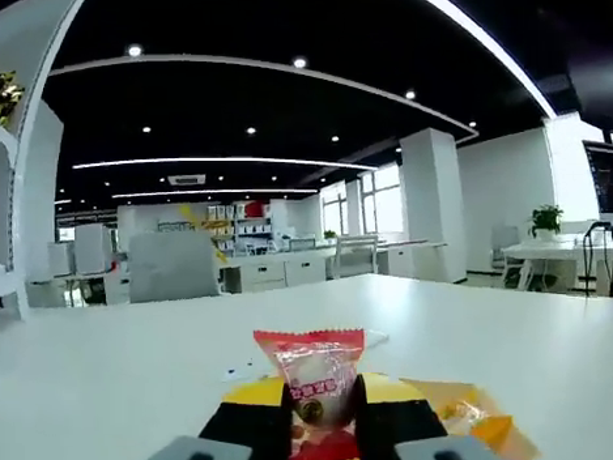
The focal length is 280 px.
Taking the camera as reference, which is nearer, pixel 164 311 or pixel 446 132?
pixel 164 311

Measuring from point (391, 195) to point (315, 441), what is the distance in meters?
5.453

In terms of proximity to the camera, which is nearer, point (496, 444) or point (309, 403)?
point (309, 403)

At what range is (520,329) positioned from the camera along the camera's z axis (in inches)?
13.49

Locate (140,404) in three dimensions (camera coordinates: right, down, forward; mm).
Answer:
(-203, 203, 236)

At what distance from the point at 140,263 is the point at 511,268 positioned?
2633 mm

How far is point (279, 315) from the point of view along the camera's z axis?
0.636 meters

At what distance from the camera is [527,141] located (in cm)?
330.1

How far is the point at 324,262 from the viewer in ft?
8.426

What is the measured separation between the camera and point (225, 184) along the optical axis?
5.872 metres

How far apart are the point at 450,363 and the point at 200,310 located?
2.068ft

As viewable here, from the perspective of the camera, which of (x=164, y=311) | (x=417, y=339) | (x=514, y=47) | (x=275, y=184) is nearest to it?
(x=417, y=339)

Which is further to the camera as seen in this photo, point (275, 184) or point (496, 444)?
point (275, 184)

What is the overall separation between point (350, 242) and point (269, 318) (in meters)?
2.208

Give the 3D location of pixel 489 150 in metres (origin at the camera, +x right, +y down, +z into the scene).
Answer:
(3.253, -1.470, 4.032)

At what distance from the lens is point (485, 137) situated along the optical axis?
4063mm

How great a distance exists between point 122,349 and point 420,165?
438.0 centimetres

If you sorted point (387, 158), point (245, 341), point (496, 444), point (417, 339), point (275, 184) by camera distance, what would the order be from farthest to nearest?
point (275, 184)
point (387, 158)
point (245, 341)
point (417, 339)
point (496, 444)

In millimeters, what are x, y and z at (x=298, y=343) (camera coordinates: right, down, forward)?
(-4, 46, 107)

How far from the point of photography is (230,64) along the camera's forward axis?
2.620 meters

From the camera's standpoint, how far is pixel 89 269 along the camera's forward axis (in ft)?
5.606

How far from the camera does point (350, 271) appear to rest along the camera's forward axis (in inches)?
105.83

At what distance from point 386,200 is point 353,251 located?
289.4 centimetres
